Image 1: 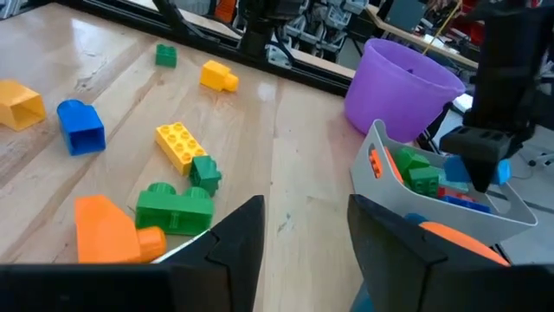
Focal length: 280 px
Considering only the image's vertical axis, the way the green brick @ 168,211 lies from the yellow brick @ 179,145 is down.
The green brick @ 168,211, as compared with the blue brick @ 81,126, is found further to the right in the image.
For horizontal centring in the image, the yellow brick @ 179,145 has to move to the right.
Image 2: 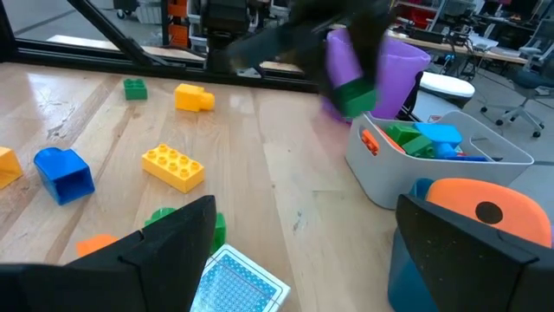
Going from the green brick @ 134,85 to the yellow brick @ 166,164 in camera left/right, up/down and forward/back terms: 10.8 cm right, 12.1 cm down and 13.8 cm back.
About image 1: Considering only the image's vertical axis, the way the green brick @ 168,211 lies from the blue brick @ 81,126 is down.
